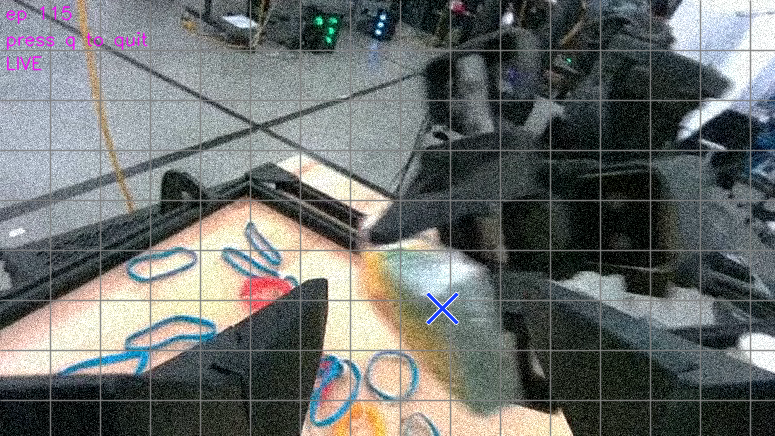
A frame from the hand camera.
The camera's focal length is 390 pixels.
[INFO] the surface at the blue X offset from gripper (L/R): Right: 0.005 m
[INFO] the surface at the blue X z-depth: 0.113 m
